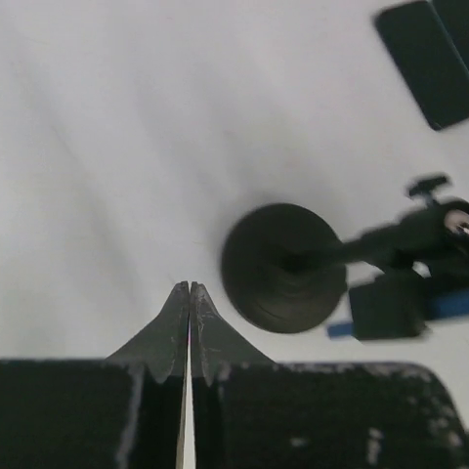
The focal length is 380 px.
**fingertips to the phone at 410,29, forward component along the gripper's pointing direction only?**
35.8 cm

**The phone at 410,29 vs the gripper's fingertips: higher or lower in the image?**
higher

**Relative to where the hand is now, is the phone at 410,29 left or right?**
right

